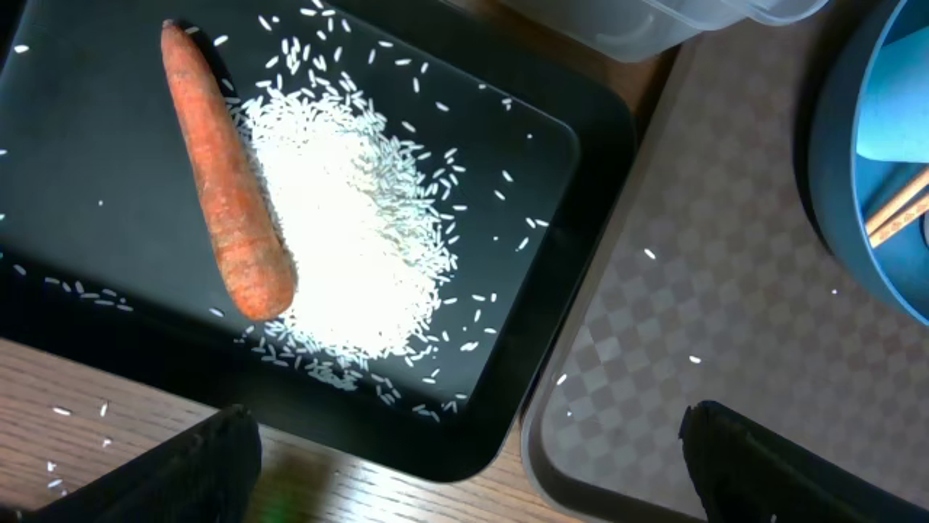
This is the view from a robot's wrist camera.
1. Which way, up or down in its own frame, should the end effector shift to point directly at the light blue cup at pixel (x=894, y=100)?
In the gripper's own frame, the vertical direction toward the light blue cup at pixel (x=894, y=100) is up.
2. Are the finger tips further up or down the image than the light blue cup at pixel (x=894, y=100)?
The finger tips are further down in the image.
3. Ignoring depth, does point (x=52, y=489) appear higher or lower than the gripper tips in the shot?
In the shot, point (x=52, y=489) appears lower than the gripper tips.
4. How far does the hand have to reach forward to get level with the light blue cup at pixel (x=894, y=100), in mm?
The light blue cup at pixel (x=894, y=100) is 156 millimeters ahead.
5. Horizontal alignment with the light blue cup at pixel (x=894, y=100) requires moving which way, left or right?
The light blue cup at pixel (x=894, y=100)? right.
